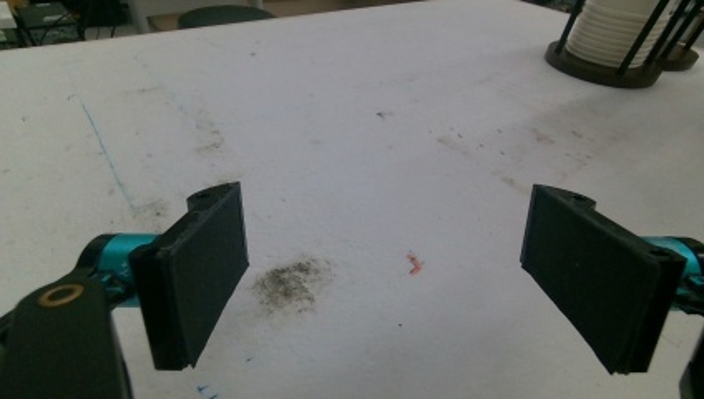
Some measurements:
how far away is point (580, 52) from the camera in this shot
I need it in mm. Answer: approximately 362 mm
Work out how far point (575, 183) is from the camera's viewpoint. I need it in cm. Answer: approximately 21.7 cm
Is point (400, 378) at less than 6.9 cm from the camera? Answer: no
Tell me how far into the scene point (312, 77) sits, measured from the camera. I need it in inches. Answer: approximately 12.1 in
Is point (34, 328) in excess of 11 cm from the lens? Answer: no
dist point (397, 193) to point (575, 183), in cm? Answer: approximately 11.3 cm
